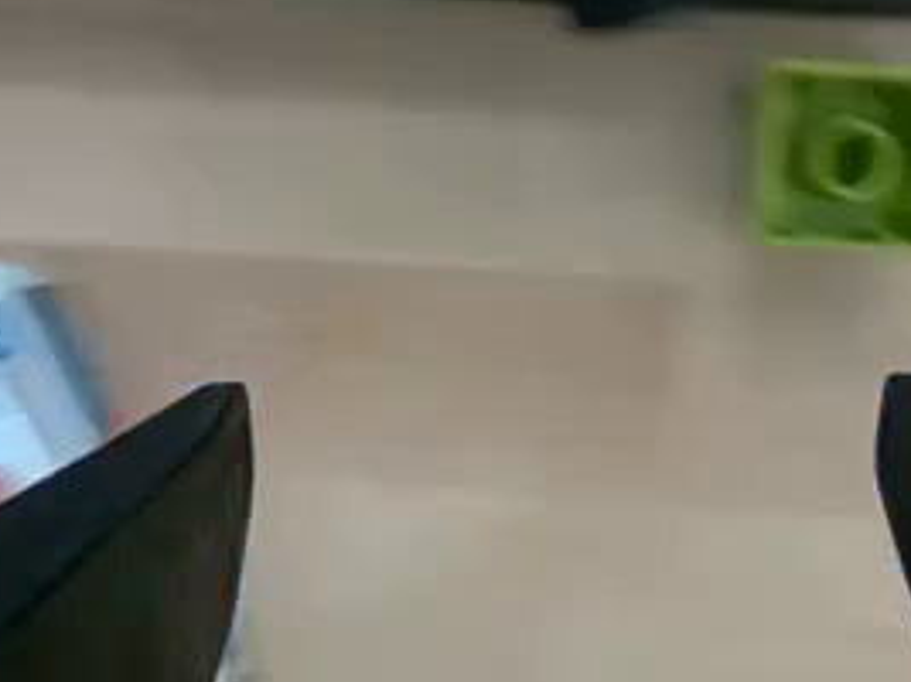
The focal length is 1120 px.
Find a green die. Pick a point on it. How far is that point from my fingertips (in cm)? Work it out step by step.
Where the fingertips would meet: at (593, 442), depth: about 10.9 cm
Green die: at (851, 121), depth: about 19.4 cm
Ahead = object depth - fingertip depth = 19.4 - 10.9 = 8.5 cm
Right of the fingertips: about 5.3 cm
Down from the fingertips: about -4.1 cm
Straight-line distance = sqrt(ahead^2 + right^2 + down^2) = sqrt(8.5^2 + 5.3^2 + (-4.1)^2) = 10.8 cm
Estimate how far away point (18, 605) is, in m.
0.06
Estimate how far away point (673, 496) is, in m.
0.22
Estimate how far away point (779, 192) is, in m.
0.20
